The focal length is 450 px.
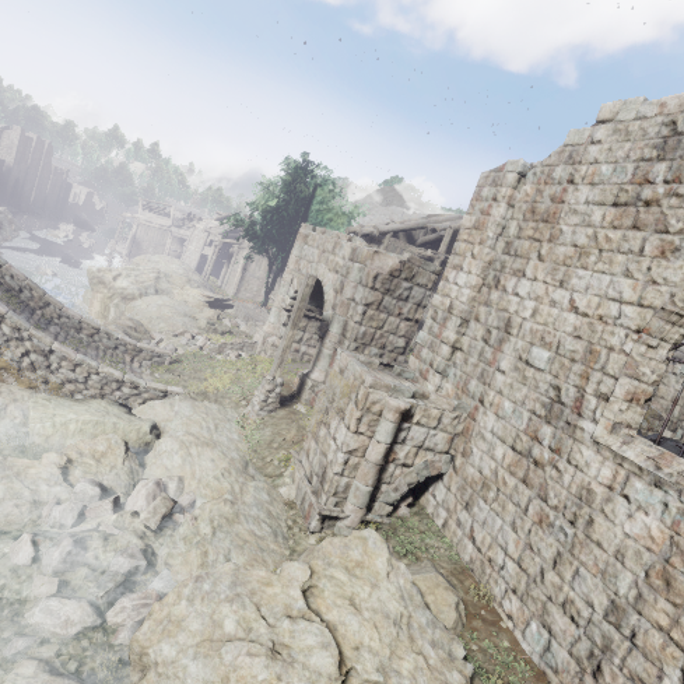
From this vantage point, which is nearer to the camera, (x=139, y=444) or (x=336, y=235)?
(x=139, y=444)

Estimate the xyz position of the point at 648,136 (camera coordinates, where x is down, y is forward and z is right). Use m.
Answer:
(-3.74, 8.16, 5.53)

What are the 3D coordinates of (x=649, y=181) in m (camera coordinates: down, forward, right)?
(-2.83, 7.91, 5.37)

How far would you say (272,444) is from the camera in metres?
13.2

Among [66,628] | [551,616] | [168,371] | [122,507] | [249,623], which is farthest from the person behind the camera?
[168,371]

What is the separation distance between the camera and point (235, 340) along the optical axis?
20129mm

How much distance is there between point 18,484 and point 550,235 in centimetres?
1239

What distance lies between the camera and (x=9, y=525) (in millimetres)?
8763

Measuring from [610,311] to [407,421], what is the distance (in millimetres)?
4407

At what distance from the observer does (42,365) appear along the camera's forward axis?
12702 millimetres

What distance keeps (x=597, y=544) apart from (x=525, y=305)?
461 centimetres

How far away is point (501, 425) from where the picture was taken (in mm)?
9520

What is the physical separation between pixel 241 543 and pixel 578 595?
5976 mm

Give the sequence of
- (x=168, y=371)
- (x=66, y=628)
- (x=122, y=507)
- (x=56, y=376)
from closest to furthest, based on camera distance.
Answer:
(x=66, y=628) → (x=122, y=507) → (x=56, y=376) → (x=168, y=371)

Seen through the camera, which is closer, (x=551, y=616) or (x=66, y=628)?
(x=66, y=628)

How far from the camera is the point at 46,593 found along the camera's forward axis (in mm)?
7446

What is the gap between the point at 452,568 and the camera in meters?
9.24

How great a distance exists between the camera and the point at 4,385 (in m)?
12.3

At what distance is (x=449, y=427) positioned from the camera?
1030 cm

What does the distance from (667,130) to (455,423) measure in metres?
6.79

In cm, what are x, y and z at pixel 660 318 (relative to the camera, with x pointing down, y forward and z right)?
(-40, 730, 506)

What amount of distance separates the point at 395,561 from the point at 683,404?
43.9 ft
